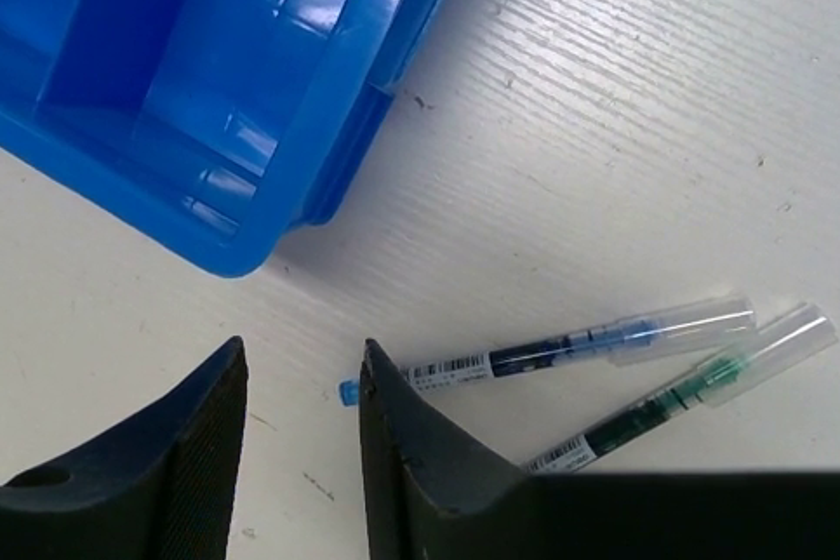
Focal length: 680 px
**Question:** how far sideways is the marker at 804,333 from the tool tip
(A) 158 millimetres right (B) 158 millimetres left
**Answer:** A

**Question:** Find: distance between gripper tips and the blue tray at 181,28.
(A) 331 millimetres (B) 34 millimetres (C) 155 millimetres (D) 72 millimetres
**Answer:** C

**Question:** Along the approach direction, how far must the gripper still advance to reach the marker at 804,333?
(A) 42 millimetres (B) 66 millimetres (C) 27 millimetres
**Answer:** A

